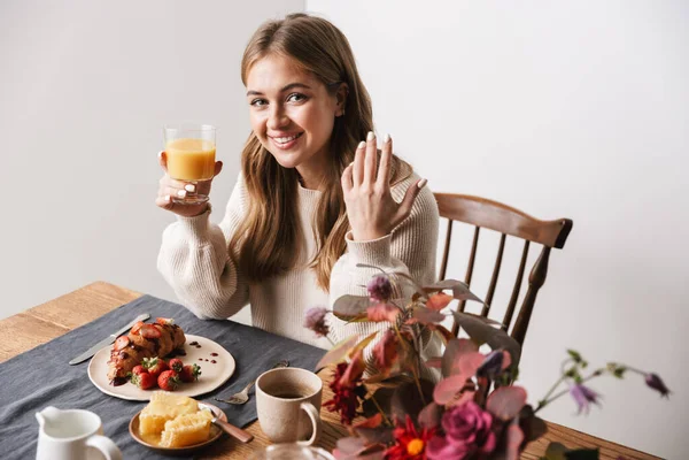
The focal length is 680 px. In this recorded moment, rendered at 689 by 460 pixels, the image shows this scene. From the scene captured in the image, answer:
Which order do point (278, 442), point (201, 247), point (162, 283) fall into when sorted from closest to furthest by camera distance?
1. point (278, 442)
2. point (201, 247)
3. point (162, 283)

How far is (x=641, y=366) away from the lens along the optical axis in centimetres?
218

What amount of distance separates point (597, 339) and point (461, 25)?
113 centimetres

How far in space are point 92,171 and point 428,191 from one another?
1619 millimetres

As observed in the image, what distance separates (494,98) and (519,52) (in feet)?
0.55

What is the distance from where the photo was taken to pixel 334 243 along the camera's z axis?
5.18 ft

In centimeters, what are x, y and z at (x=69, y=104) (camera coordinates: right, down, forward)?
(-103, -47, 254)

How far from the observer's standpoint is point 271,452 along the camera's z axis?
2.49 ft

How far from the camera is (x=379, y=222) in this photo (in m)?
1.26

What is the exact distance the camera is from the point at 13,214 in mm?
2549

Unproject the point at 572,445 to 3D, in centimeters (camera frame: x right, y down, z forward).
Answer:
(36, 34, 107)

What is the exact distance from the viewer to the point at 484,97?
2.27 m

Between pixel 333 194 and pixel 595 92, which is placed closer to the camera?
pixel 333 194

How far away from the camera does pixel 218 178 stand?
9.57 feet

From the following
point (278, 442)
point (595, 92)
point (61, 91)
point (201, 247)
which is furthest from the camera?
point (61, 91)

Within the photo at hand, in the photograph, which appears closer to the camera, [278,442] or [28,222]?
[278,442]

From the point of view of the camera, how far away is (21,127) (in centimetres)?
248

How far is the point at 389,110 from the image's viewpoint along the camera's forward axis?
2.49 metres

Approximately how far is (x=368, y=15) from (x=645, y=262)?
1.27 meters

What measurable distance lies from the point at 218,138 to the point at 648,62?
1696 mm

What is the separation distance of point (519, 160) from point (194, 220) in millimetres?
1191

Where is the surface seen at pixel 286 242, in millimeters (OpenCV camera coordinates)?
(-143, 30, 1662)

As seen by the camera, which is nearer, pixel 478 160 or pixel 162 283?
pixel 478 160
